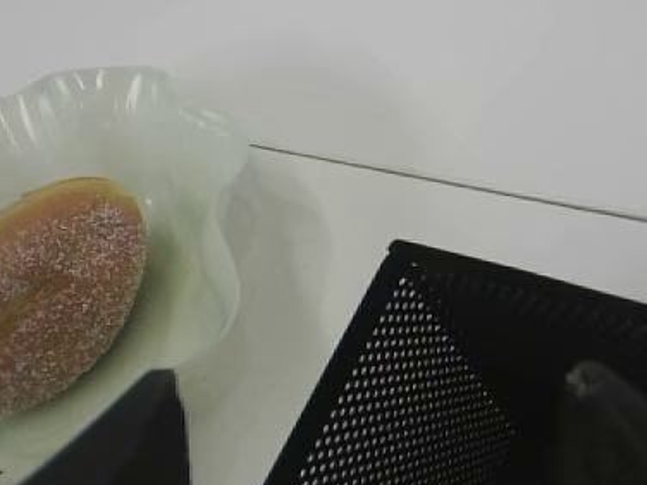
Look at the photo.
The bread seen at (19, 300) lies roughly 220 millimetres from the fingertips.
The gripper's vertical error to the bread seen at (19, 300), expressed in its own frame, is 80 millimetres down.
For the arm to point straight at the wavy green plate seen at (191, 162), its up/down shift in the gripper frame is 50 millimetres down.
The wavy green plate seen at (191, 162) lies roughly 239 millimetres from the fingertips.
